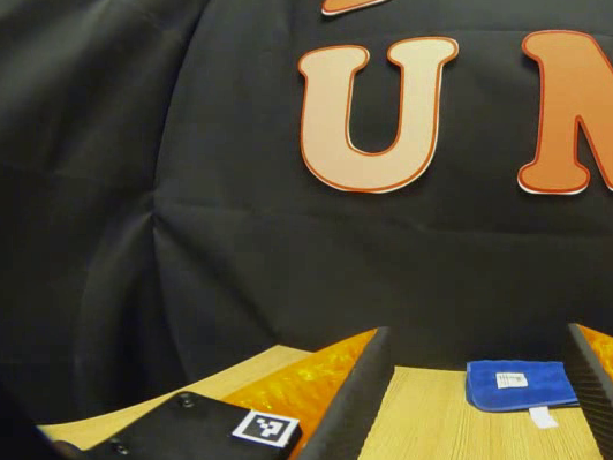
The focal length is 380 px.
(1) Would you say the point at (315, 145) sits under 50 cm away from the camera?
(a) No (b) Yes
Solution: (a) No
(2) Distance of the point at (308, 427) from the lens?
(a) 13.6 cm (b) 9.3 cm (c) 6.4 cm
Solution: (b) 9.3 cm
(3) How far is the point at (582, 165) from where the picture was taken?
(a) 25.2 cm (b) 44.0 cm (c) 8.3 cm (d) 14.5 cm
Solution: (b) 44.0 cm
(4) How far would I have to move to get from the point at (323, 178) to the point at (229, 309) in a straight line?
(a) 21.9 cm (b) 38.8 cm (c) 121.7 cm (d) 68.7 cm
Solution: (b) 38.8 cm
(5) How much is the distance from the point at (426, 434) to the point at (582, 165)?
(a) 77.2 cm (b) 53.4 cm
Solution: (b) 53.4 cm
